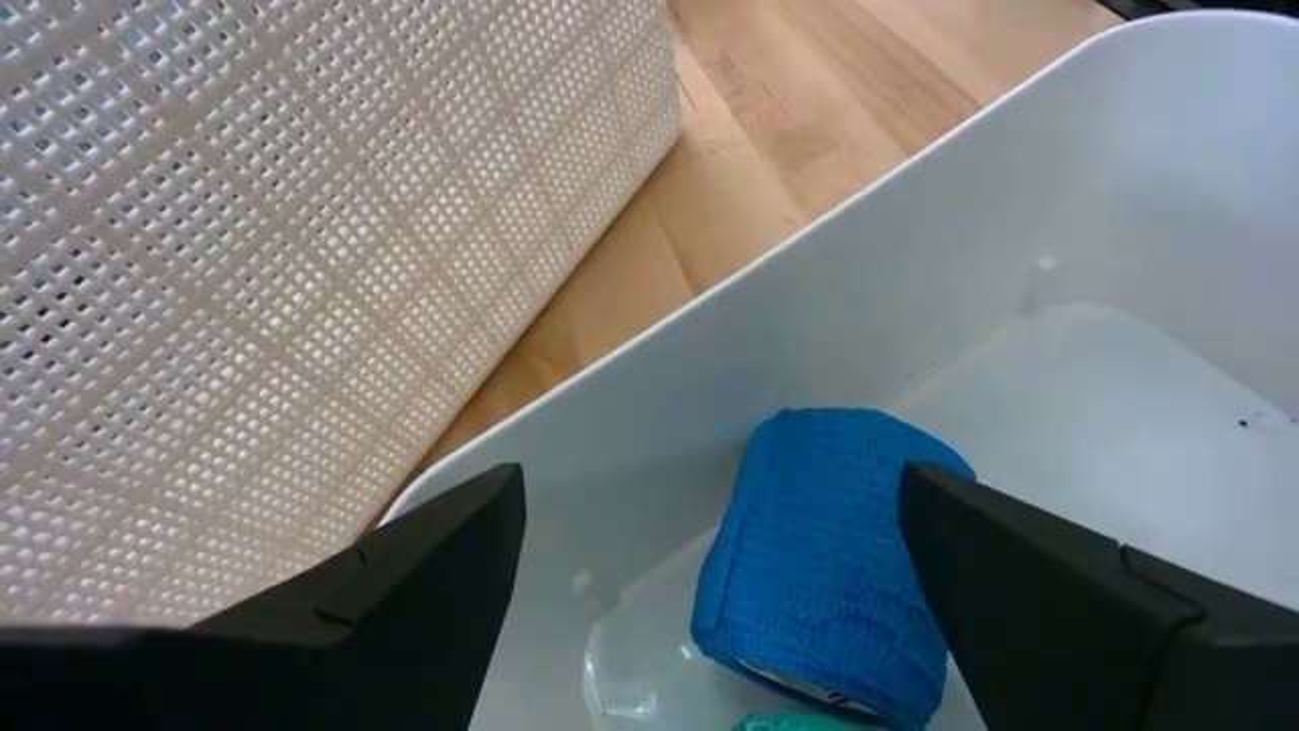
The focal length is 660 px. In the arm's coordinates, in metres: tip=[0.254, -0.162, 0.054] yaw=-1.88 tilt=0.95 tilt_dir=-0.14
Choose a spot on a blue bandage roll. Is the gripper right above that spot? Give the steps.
Blue bandage roll: pixel (825, 569)
Going straight down, the gripper lands at: (740, 542)
Error right in the picture ~ 0.016 m
Error up in the picture ~ -0.007 m
Picture right, in the arm's axes = (cos(yaw), sin(yaw)) = (cos(-1.88), sin(-1.88)) = (-0.304, -0.953)
Picture up, in the arm's axes = (-sin(yaw), cos(yaw)) = (0.953, -0.304)
Move = error right * picture right + error up * picture up = 0.016 * (-0.304, -0.953) + (-0.007) * (0.953, -0.304) = (-0.012, -0.013) m
Goal = tip + move = (0.254, -0.162) + (-0.012, -0.013) = (0.242, -0.175) m
Distance to move = sqrt((-0.012)**2 + (-0.013)**2) = 0.018 m
Lined up (within 0.02 m)? 0.018 < 0.02, so yes
